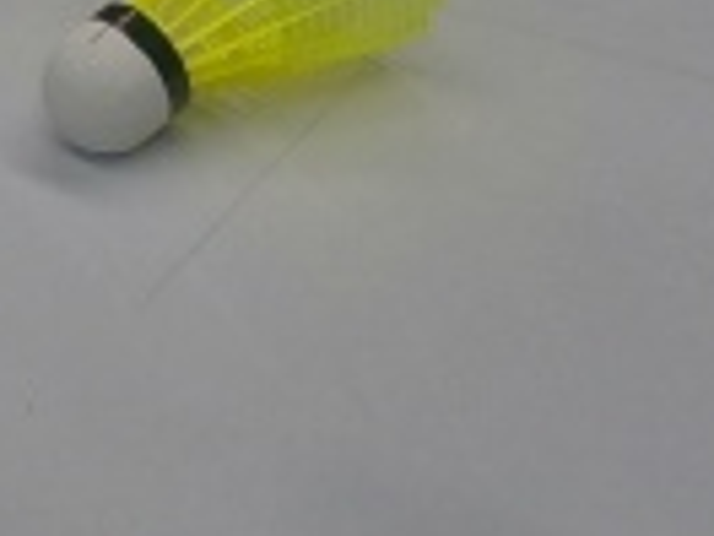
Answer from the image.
The distance from the camera to the spot at pixel (689, 78) is 289 millimeters.
The distance from the camera to the spot at pixel (673, 430) is 202 millimeters.
The distance from the camera to the spot at pixel (13, 343) is 192 millimeters.
The distance from the camera to the spot at pixel (586, 430) is 199 millimeters.
The distance from the camera to the spot at pixel (516, 511) is 183 millimeters.
